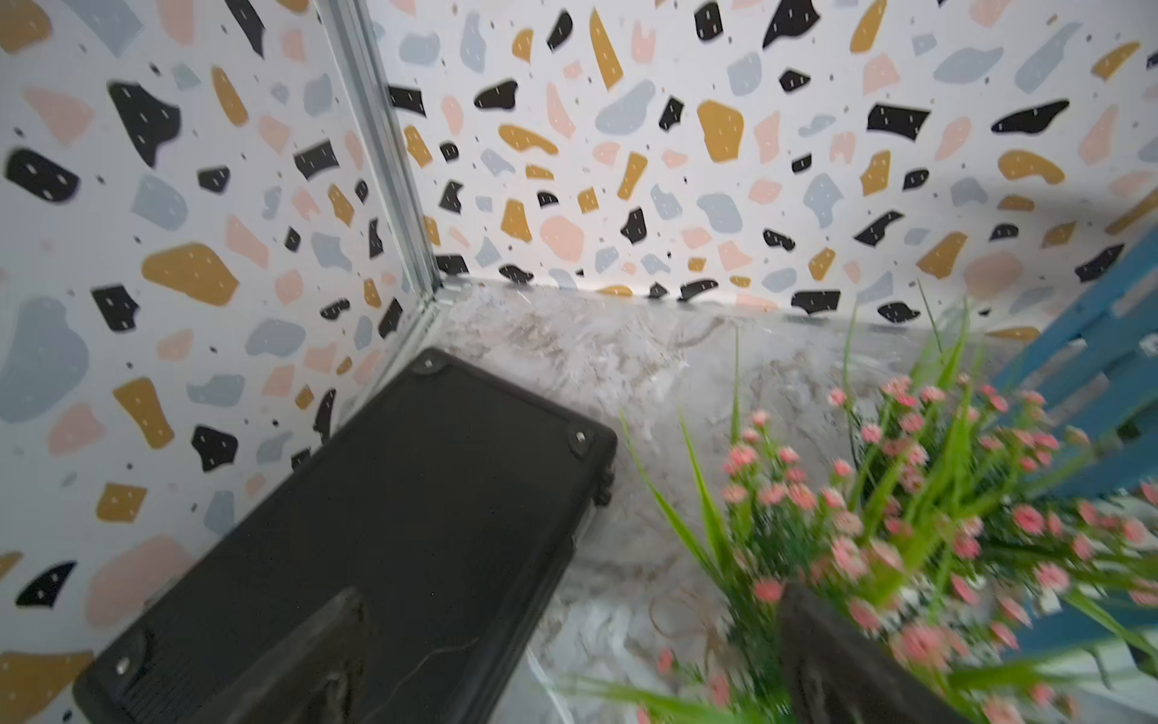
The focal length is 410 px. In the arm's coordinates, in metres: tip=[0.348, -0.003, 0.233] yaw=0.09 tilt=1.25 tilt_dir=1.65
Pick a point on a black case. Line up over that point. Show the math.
Black case: pixel (388, 533)
Spot straight below the gripper: (566, 712)
Offset right in the picture ≈ -0.120 m
Offset up in the picture ≈ 0.090 m
Picture right, in the arm's axes = (cos(yaw), sin(yaw)) = (cos(0.09), sin(0.09)) = (0.996, 0.090)
Picture up, in the arm's axes = (-sin(yaw), cos(yaw)) = (-0.090, 0.996)
Move = offset right × picture right + offset up × picture up = -0.120 × (0.996, 0.090) + 0.090 × (-0.090, 0.996) = (-0.128, 0.079) m
New position = tip + move = (0.348, -0.003) + (-0.128, 0.079) = (0.220, 0.076) m
Length of the move = √((-0.128)² + 0.079²) = 0.150 m
Already lined up (within 0.02 m)? 0.150 ≥ 0.02, so no
